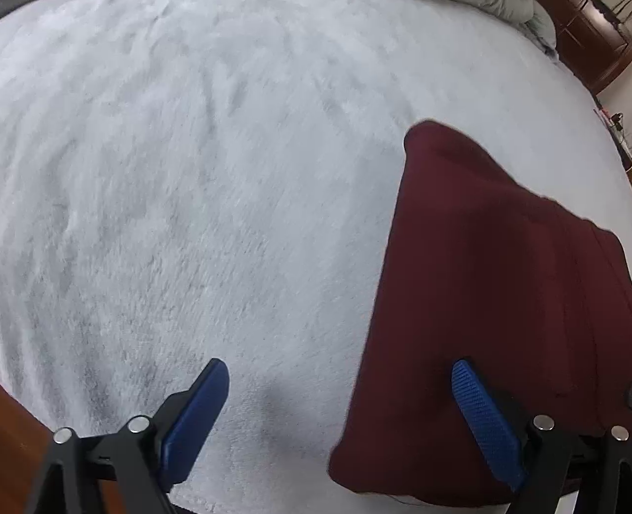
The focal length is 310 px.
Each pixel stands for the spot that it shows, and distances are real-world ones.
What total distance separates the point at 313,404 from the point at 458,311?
0.263 ft

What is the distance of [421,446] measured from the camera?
0.102 meters

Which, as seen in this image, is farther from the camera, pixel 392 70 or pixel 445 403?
pixel 392 70

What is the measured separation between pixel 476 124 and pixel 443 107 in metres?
0.058

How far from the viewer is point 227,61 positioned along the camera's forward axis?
0.201 metres

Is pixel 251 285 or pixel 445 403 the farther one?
pixel 251 285

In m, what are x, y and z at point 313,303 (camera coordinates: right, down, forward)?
(-0.002, 0.023, 0.154)

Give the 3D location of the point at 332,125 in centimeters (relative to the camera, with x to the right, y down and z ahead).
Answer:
(1.1, -9.7, 20.9)

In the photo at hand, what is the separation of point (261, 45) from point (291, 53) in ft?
0.094

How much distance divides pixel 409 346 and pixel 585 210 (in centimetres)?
47.9

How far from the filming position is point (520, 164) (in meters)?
0.321

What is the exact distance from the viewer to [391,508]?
0.123 metres

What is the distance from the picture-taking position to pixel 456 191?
14.3 centimetres

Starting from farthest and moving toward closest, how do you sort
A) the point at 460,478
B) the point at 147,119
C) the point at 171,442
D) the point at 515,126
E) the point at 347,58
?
the point at 515,126 > the point at 347,58 > the point at 147,119 > the point at 460,478 > the point at 171,442

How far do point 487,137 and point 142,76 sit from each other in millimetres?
365

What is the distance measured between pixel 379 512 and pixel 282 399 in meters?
0.088

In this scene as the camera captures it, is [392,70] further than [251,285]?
Yes

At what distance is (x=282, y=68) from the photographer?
0.220 metres

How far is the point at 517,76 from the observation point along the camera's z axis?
515mm

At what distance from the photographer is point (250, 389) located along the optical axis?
0.424ft

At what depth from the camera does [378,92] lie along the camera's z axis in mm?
254

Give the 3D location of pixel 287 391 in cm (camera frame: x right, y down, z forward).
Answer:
(-1.4, 6.2, 13.3)

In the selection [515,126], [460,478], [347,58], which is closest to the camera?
[460,478]
